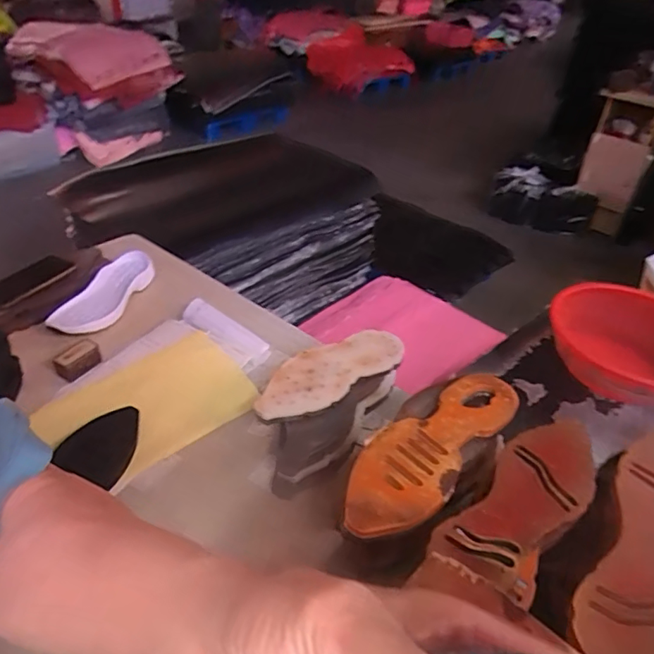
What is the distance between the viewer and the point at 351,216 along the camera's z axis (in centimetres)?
180.0

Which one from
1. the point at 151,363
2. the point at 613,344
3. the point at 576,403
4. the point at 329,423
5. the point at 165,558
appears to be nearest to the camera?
the point at 165,558

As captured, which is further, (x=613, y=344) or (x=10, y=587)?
(x=613, y=344)

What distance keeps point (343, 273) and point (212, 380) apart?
1.176 meters

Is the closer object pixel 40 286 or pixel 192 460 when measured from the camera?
pixel 192 460

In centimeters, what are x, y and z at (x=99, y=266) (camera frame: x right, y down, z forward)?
(-46.3, -12.3, 105.6)

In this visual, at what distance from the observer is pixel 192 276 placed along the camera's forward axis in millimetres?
1103

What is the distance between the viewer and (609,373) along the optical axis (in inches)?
48.63

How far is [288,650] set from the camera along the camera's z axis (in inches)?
6.26

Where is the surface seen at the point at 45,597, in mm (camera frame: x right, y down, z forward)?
(-138, 133, 255)

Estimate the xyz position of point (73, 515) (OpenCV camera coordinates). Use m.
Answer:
(-0.136, 0.101, 0.278)

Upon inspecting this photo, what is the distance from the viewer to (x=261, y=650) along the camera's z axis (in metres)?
0.166

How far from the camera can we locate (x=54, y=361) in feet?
2.687

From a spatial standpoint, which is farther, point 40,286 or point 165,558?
point 40,286

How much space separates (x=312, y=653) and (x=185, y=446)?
622mm

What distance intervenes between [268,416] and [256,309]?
1.273ft

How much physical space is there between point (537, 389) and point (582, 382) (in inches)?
4.55

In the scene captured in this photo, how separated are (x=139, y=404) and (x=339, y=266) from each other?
121.2cm

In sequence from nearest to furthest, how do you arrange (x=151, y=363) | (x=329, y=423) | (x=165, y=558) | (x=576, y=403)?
(x=165, y=558) < (x=329, y=423) < (x=151, y=363) < (x=576, y=403)

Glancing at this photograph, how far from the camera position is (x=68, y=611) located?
0.244 meters

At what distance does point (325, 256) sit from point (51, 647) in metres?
1.601

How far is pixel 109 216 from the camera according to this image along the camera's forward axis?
1.707m

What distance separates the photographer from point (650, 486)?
1.835ft
